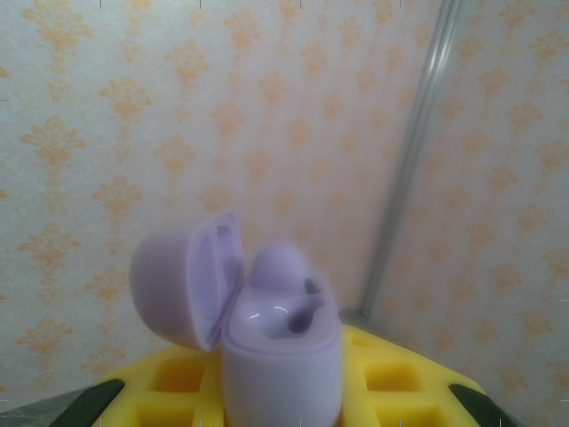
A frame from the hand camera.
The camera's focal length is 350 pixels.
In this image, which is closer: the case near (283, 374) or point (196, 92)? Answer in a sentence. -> The case near (283, 374) is nearer.
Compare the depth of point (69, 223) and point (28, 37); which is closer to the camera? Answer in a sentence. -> That would be point (28, 37).
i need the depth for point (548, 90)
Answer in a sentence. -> Its depth is about 24.9 in.
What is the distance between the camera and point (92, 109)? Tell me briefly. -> Maybe 15.7 in.
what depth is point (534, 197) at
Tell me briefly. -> Close to 25.6 in.
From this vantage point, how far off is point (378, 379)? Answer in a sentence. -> It's roughly 2.7 in from the lens.
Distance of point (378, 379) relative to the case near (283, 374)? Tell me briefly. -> Around 1.1 in.
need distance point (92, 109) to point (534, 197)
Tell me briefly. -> About 29.2 in.
